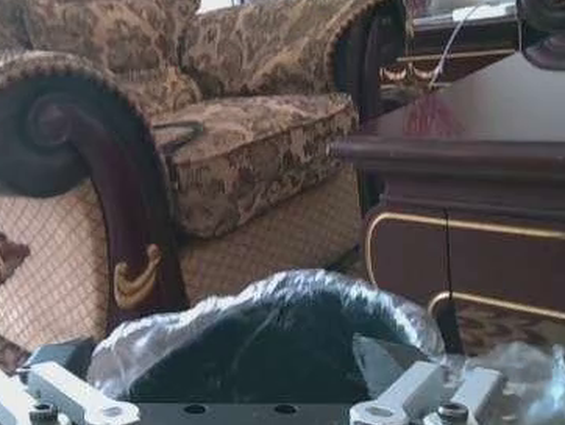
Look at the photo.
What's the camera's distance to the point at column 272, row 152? That's 118.0 cm.
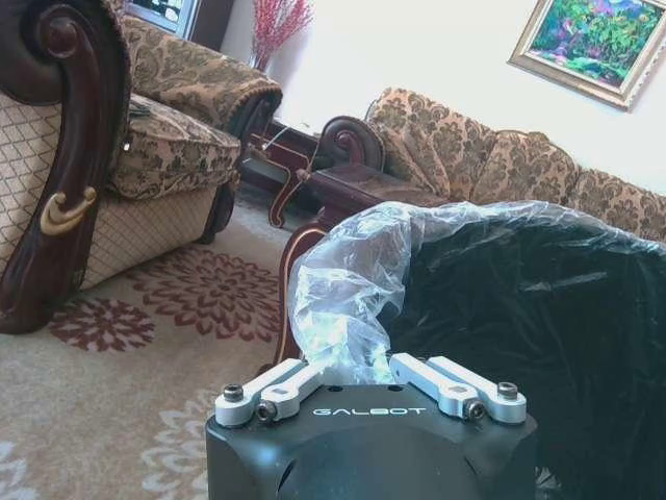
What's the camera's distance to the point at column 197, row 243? That's 154.7 cm.
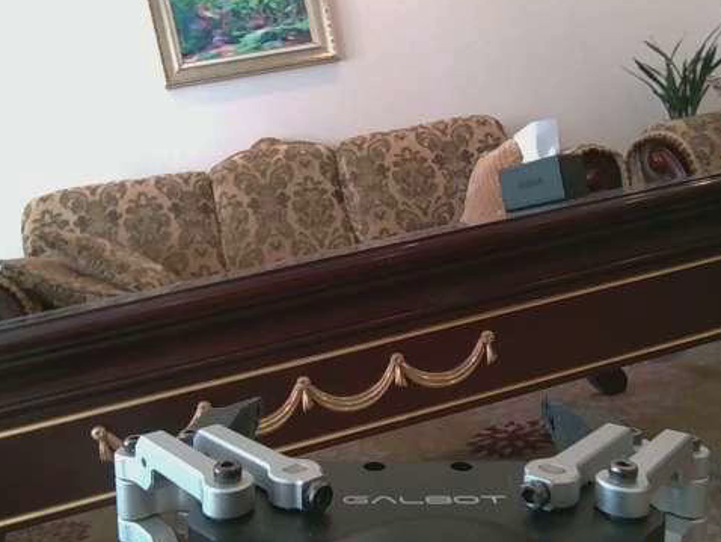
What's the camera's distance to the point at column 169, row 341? That's 61.4 cm.
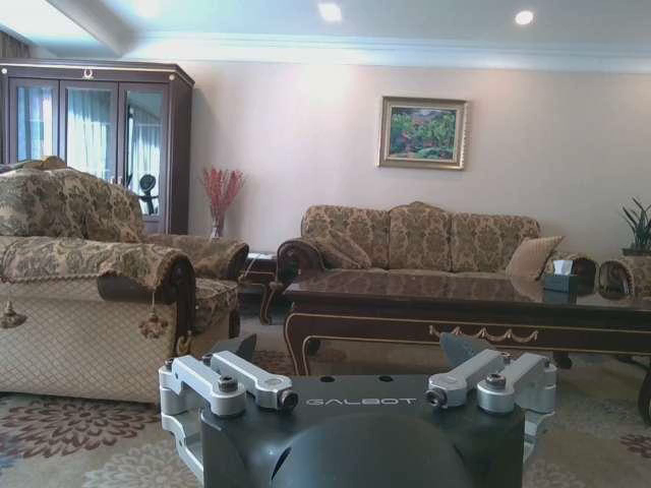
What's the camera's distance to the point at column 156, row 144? That's 340.1 cm.
